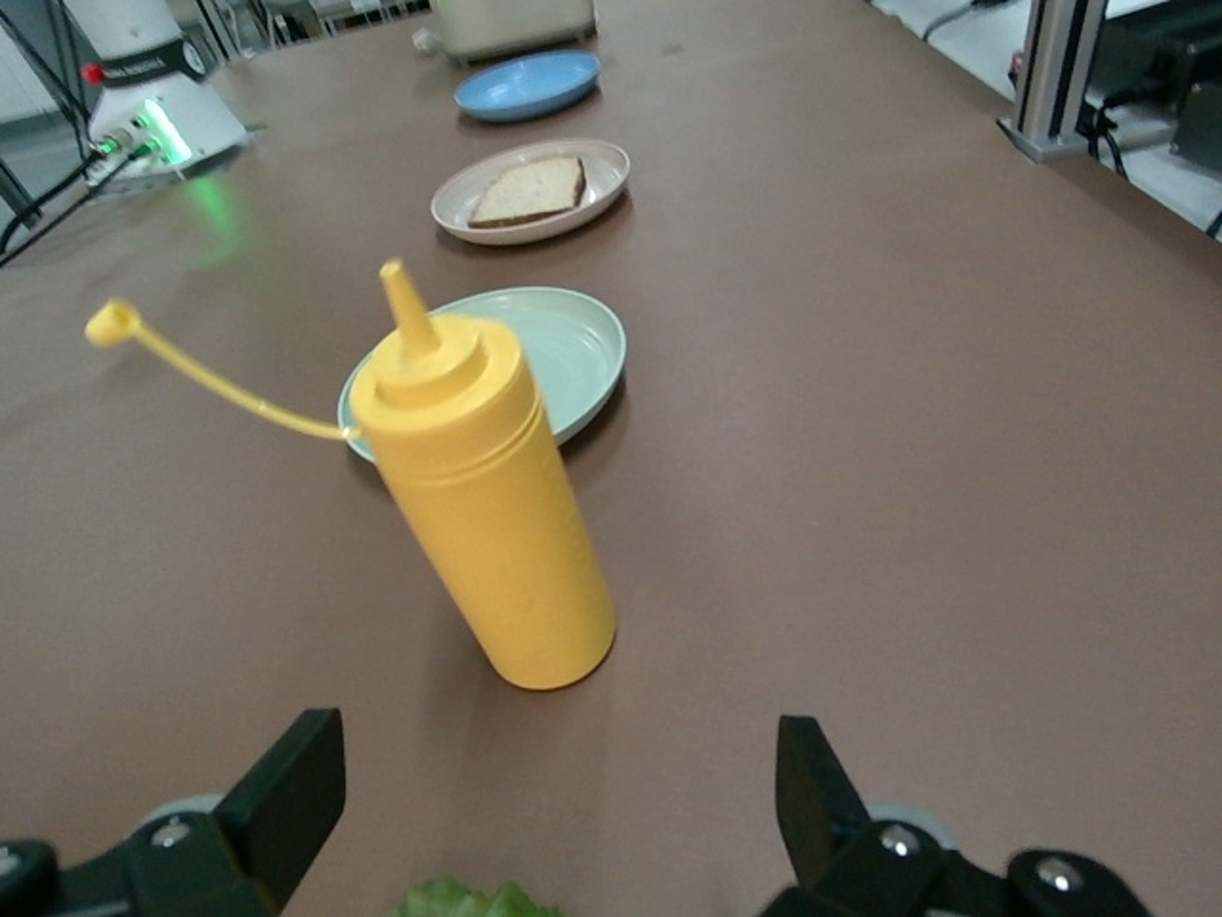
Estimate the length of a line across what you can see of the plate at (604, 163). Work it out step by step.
Real span: about 19.4 cm
Edges: (432, 213), (626, 174)
Apparent span = sqrt((626 - 432)^2 + (213 - 174)^2) = 198 px
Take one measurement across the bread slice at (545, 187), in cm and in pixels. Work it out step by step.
Real span: about 10.8 cm
Edges: (477, 205), (585, 178)
Apparent span = sqrt((585 - 477)^2 + (205 - 178)^2) = 111 px
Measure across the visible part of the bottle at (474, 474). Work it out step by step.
Real span: about 6.0 cm
Edges: (397, 506), (554, 442)
Apparent span = sqrt((554 - 397)^2 + (506 - 442)^2) = 170 px
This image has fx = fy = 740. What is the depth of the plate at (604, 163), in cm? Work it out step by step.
Distance = focal length * real span / apparent span = 740 * 19.4 / 198 = 72.5 cm
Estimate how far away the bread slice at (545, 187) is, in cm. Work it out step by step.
Distance = focal length * real span / apparent span = 740 * 10.8 / 111 = 72.0 cm
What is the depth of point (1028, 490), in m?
0.371
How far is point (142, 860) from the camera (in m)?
0.100
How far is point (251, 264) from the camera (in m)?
0.759
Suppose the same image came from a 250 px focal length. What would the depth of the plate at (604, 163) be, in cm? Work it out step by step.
Distance = focal length * real span / apparent span = 250 * 19.4 / 198 = 24.5 cm
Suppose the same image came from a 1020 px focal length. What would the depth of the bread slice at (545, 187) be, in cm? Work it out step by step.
Distance = focal length * real span / apparent span = 1020 * 10.8 / 111 = 99.2 cm
